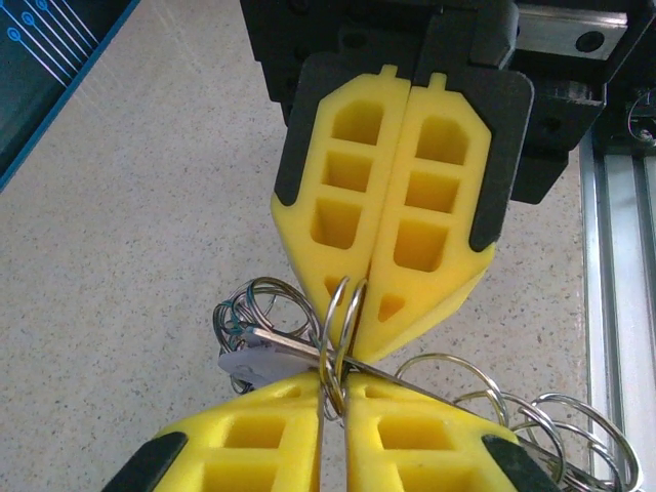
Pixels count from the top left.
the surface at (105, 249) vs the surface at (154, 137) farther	surface at (154, 137)
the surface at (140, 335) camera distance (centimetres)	38.2
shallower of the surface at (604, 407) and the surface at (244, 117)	surface at (604, 407)
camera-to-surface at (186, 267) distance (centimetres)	40.9
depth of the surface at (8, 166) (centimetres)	58.9
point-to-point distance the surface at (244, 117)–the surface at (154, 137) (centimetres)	12.8
